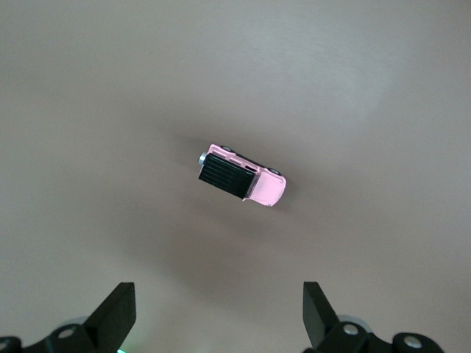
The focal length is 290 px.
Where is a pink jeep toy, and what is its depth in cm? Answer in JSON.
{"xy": [226, 169], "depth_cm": 38.8}
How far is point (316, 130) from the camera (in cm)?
41.6
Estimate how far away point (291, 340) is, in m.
0.523
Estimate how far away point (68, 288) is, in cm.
54.8
